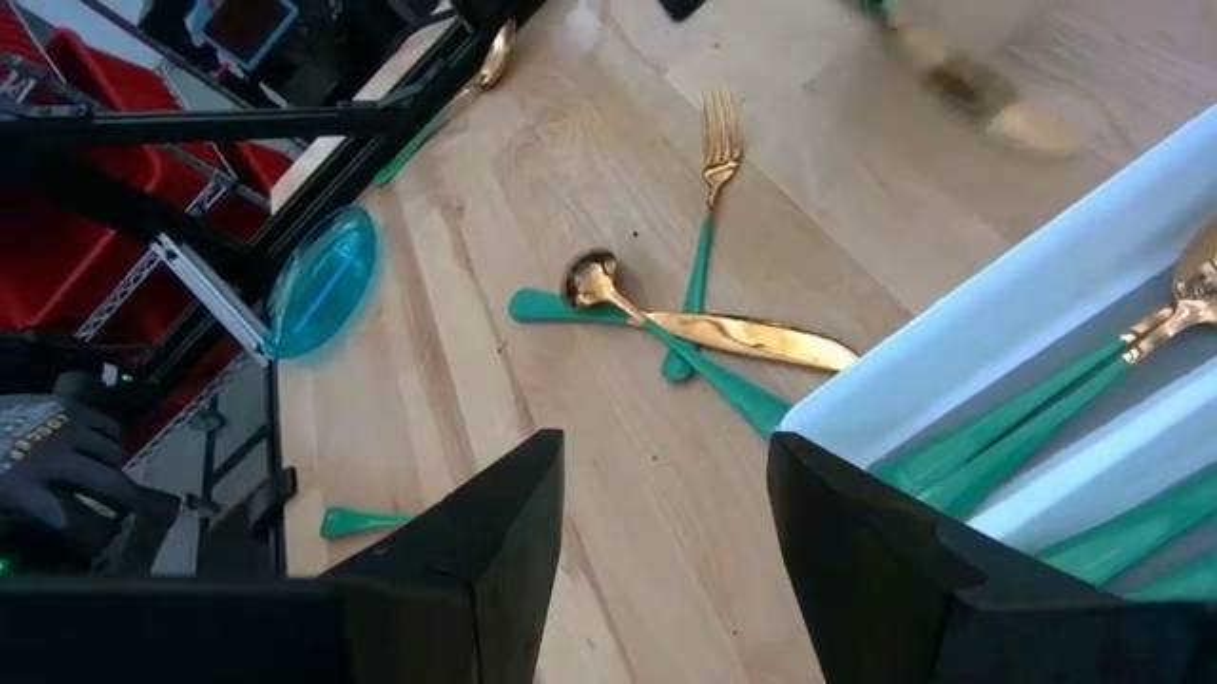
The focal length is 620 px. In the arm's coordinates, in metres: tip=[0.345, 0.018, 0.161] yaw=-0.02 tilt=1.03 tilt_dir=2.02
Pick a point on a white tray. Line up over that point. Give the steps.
White tray: at (1065, 285)
Spot straight below the gripper: (909, 569)
Gap right in the picture ≈ 0.075 m
Gap up in the picture ≈ 0.083 m
Picture right, in the arm's axes = (cos(yaw), sin(yaw)) = (cos(-0.02), sin(-0.02)) = (1.000, -0.020)
Picture up, in the arm's axes = (-sin(yaw), cos(yaw)) = (0.020, 1.000)
Move = gap right × picture right + gap up × picture up = 0.075 × (1.000, -0.020) + 0.083 × (0.020, 1.000) = (0.077, 0.082) m
New position = tip + move = (0.345, 0.018) + (0.077, 0.082) = (0.422, 0.100) m
Distance to move = √(0.077² + 0.082²) = 0.112 m
Lined up already (within 0.02 m)? 0.112 ≥ 0.02, so no
